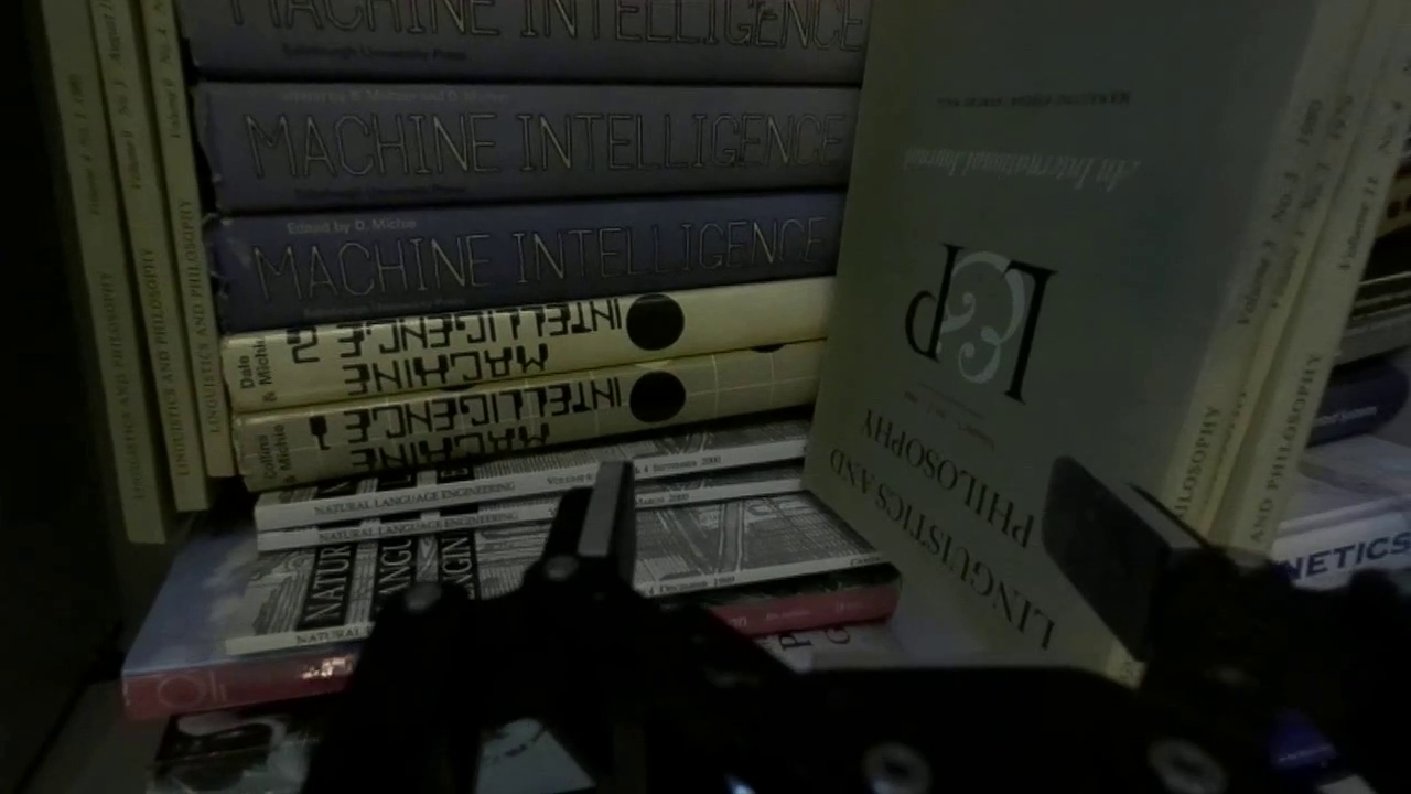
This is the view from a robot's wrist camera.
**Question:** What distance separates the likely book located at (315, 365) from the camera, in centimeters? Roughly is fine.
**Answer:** 26 centimeters.

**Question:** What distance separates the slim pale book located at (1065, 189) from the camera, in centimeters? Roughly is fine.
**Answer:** 20 centimeters.

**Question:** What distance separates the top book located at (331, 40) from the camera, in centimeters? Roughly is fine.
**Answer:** 23 centimeters.

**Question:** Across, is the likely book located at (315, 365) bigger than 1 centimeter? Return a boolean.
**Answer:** True

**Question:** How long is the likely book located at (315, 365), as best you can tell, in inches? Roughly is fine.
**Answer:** 9 inches.

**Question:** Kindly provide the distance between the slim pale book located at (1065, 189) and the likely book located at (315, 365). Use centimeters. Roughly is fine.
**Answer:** 24 centimeters.

